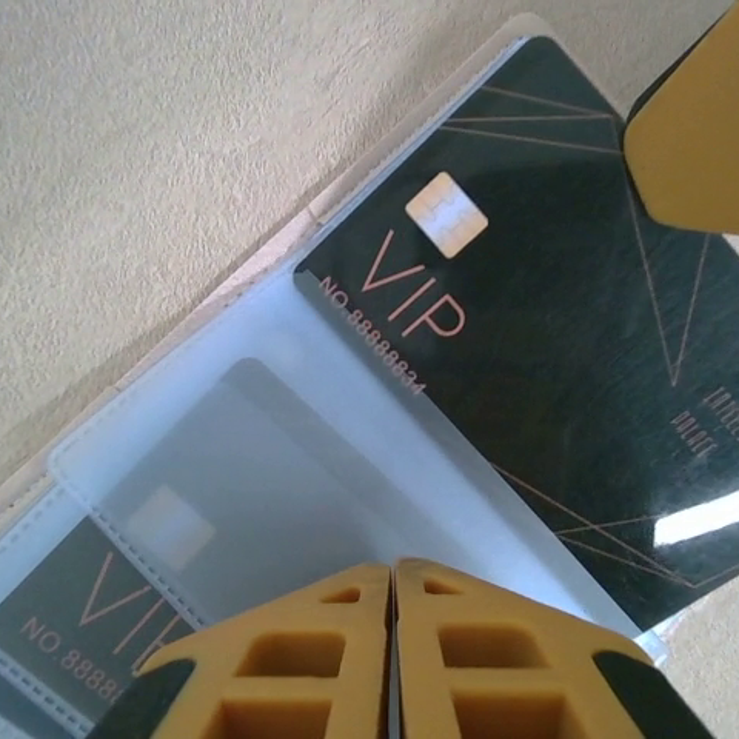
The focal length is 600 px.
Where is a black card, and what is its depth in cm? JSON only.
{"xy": [599, 345], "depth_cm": 9.4}
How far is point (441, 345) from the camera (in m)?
0.095
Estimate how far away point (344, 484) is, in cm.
9.7
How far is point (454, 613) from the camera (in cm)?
7.2
